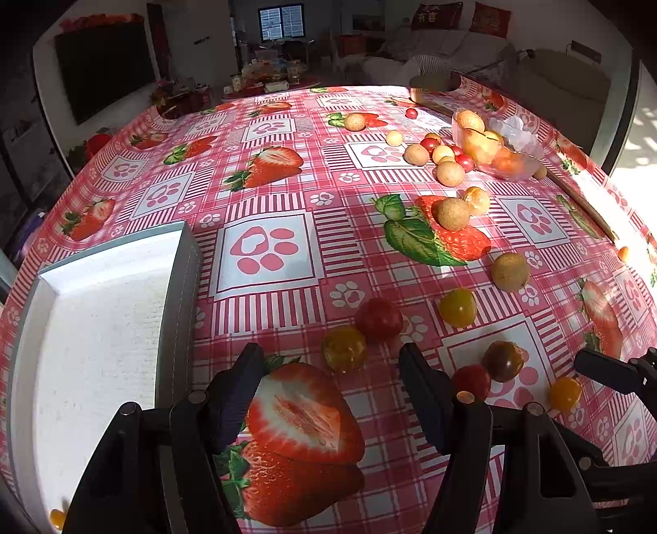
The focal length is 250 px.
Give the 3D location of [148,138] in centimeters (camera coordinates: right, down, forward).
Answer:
(-36.9, -28.7, 35.1)

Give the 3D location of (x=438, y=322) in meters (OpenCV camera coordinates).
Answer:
(0.061, 0.023, 0.133)

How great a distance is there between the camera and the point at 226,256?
0.17 metres

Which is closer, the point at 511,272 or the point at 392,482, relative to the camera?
the point at 392,482

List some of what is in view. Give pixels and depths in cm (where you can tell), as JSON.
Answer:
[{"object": "yellow-green tomato", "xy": [344, 348], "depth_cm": 11.0}, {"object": "red tomato", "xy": [379, 319], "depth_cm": 12.3}, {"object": "white tray", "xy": [99, 312]}]

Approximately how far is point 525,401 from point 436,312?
0.259 ft

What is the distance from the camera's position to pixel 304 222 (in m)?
0.18

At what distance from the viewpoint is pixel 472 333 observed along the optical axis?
0.417 ft

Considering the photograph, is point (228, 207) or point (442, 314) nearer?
point (442, 314)

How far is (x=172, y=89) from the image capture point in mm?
2177

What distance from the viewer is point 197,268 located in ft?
0.49

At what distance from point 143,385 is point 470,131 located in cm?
34.3

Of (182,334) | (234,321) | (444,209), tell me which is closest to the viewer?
(182,334)

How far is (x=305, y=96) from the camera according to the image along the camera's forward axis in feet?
1.38

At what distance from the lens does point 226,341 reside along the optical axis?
0.13m

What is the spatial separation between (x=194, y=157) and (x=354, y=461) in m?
0.37

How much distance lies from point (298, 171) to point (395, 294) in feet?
0.51

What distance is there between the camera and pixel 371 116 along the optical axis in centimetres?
32.9
